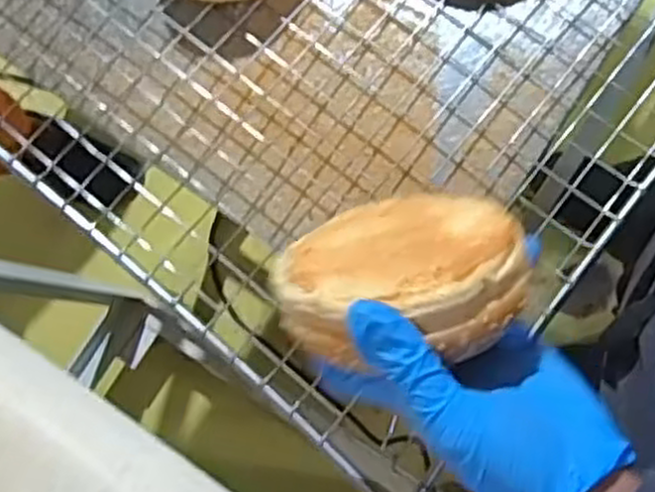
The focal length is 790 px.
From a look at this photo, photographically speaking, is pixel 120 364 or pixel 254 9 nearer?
pixel 254 9

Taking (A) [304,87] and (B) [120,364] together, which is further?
(B) [120,364]

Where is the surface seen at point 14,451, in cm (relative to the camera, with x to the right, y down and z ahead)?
(-15.1, 9.8, 42.3)

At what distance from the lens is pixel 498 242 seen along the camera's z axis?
1.057 feet

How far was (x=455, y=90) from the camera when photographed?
534 millimetres

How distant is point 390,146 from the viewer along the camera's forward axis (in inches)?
21.20

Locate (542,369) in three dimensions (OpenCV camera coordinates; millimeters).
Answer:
(96, 53, 345)

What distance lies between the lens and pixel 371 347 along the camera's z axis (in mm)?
291

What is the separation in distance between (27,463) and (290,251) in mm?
177

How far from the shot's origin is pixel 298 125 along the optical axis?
552mm

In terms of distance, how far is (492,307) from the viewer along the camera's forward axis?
311 millimetres

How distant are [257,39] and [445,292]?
0.319 metres

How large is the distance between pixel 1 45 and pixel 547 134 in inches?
15.86

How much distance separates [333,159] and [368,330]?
0.898ft

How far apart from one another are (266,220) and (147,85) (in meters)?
0.135

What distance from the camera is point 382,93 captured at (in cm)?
54.2

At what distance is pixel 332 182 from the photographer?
0.544 metres

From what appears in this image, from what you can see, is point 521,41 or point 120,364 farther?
point 120,364

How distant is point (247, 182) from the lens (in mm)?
553

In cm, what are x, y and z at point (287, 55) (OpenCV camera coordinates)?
(-2.6, -13.6, 55.6)

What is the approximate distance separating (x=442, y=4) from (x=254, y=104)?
150mm
